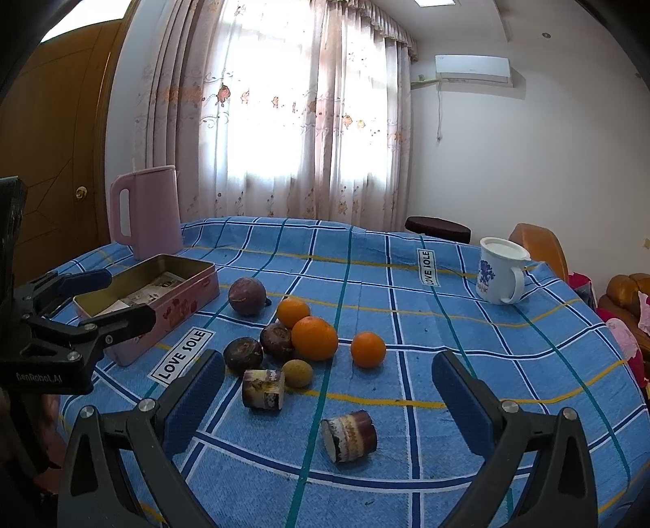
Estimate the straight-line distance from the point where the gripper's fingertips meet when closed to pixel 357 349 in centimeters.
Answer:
11.1

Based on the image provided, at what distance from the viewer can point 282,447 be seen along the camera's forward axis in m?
0.150

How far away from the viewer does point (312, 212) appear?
5.075ft

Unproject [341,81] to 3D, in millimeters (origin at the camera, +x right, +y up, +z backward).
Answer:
(93, 1408, -1352)

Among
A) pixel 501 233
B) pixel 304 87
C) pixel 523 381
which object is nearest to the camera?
pixel 523 381

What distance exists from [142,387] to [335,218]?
1.758 meters

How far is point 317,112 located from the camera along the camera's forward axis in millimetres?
1310

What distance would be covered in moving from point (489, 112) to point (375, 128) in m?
1.220

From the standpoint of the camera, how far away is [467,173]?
2.028 m

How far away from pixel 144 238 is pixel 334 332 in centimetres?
50.3

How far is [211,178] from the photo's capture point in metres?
1.070

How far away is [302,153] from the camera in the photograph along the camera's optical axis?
4.628ft

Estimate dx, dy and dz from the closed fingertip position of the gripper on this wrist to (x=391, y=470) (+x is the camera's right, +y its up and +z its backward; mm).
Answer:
(43, -97, -4)

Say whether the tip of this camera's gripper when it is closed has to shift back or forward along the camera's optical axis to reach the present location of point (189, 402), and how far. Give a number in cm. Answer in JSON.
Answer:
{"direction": "back", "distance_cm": 5.9}

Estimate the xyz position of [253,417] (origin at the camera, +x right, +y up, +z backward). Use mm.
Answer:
(-60, -110, -171)

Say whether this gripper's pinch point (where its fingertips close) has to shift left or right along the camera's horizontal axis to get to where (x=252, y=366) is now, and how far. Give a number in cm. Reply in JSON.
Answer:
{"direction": "left", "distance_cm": 6.9}

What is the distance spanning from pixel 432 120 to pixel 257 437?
2.842 metres

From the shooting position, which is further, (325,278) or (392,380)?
(325,278)

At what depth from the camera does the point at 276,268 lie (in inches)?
17.86

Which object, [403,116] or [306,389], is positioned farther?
[403,116]

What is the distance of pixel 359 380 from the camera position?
0.218 metres

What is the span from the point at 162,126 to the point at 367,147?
1.602m

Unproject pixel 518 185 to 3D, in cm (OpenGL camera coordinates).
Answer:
(179.8, 88.9, -171.4)

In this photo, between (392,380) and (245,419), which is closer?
(245,419)

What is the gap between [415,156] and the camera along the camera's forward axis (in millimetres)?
2318

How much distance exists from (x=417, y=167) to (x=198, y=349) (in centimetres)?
269.5

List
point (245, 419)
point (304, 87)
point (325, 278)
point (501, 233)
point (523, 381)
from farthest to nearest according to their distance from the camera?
point (501, 233) > point (304, 87) > point (325, 278) > point (523, 381) > point (245, 419)
